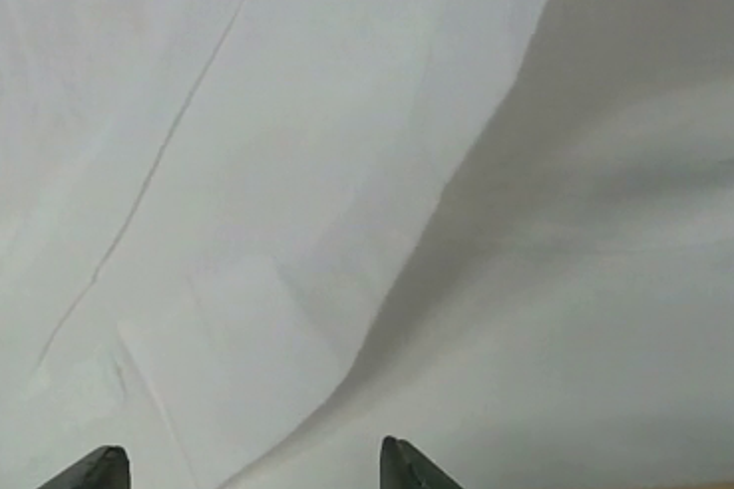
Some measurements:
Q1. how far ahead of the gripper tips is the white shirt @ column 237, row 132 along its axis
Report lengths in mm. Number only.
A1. 139

